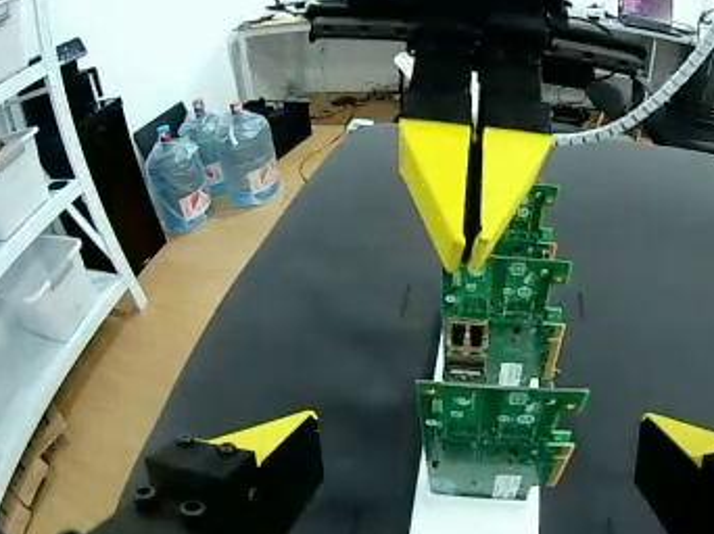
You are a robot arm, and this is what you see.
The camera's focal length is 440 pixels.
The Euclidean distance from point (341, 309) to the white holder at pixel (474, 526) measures 9.0 in.
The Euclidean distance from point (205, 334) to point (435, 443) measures 11.3 in.
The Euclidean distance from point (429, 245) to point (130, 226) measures 65.9 in.
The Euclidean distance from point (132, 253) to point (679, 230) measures 76.2 in.
